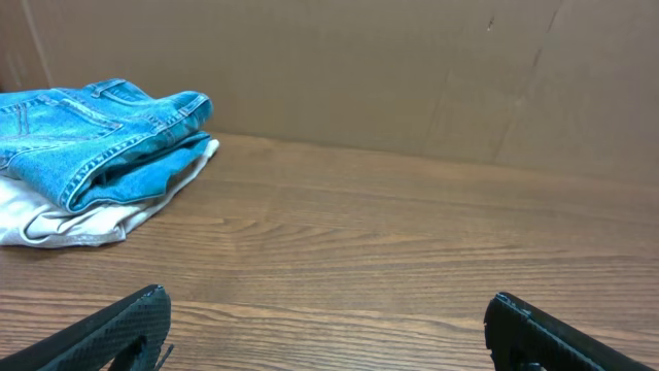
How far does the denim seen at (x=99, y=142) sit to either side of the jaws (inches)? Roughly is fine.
left by 9
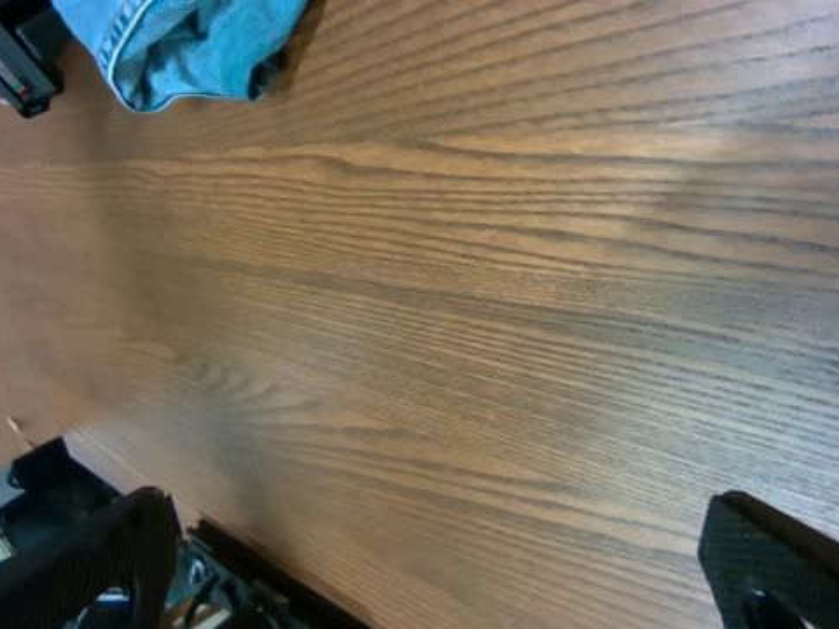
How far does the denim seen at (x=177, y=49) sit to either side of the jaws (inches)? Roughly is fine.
left by 5
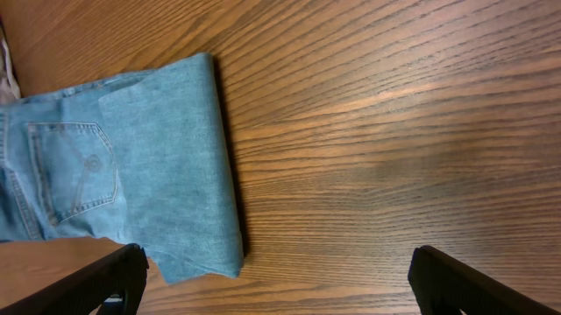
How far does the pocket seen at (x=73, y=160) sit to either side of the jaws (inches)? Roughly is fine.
left by 11
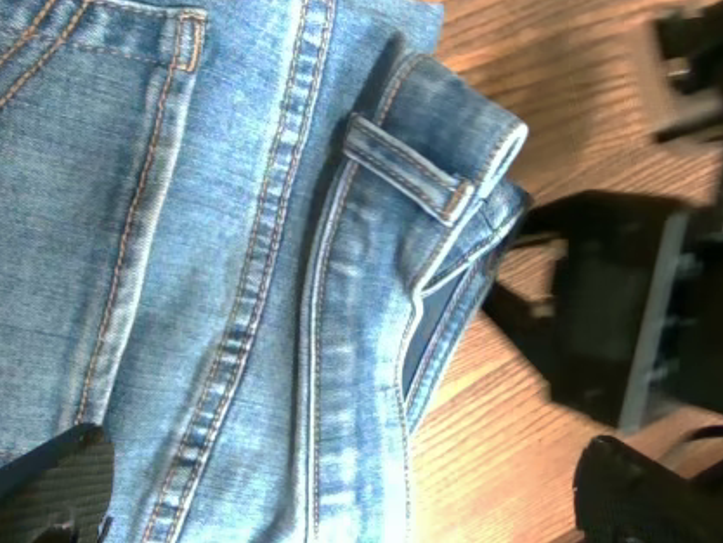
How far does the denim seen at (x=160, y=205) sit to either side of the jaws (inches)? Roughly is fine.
left by 2
